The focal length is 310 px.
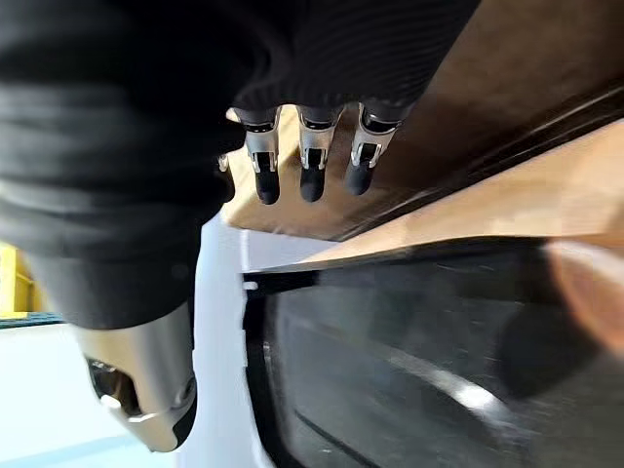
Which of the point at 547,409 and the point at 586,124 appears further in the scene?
the point at 586,124

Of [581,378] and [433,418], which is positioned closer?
[581,378]

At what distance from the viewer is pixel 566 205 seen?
3.65 inches

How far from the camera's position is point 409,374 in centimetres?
11.9

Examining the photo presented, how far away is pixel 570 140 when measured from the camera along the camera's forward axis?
101 mm

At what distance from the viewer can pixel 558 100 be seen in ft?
0.34

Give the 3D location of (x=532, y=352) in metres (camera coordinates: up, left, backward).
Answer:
(-0.028, -0.063, -0.082)

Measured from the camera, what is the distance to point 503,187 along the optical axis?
11.1 centimetres

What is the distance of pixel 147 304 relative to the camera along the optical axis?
62 mm

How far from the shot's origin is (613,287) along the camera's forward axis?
6.8 cm

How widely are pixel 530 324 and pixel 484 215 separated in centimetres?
4.6

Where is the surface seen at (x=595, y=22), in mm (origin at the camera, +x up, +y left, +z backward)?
(57, -76, -75)

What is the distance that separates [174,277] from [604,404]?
0.10m

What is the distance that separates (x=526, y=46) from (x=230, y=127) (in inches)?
3.37

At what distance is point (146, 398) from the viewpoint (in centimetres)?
7.4

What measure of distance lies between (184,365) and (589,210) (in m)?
0.12

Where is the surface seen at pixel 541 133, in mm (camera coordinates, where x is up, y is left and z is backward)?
(44, -93, -117)

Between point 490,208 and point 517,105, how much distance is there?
35mm

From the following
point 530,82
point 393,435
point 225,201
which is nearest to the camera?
point 225,201

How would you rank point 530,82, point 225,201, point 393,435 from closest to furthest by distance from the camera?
point 225,201
point 530,82
point 393,435

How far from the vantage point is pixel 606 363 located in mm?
70

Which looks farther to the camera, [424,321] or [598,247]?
[424,321]

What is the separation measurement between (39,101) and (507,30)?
0.10 meters
